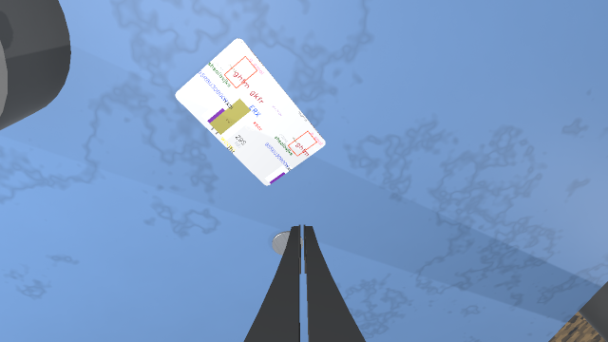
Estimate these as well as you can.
1. Aligning with the card. Lateral correction? Vertical correction? Reply in plain English.
3.1 cm left and 1.0 cm up in the gripper's frame.
2. Aligning with the coin. Lateral correction? Vertical correction? Reply in plain English.
1.5 cm left and 9.8 cm down in the gripper's frame.
3. Aligning with the spot at (400, 321). Lateral correction? Vertical correction? Reply in plain English.
10.0 cm right and 21.3 cm down in the gripper's frame.
4. Aligning with the spot at (511, 73). Lateral correction? Vertical correction? Reply in plain English.
13.4 cm right and 3.2 cm up in the gripper's frame.
5. Aligning with the spot at (497, 8). Lateral correction? Vertical correction? Reply in plain English.
11.3 cm right and 6.9 cm up in the gripper's frame.
6. Does the TCP fall short of the coin after 20 cm along its heading?
No
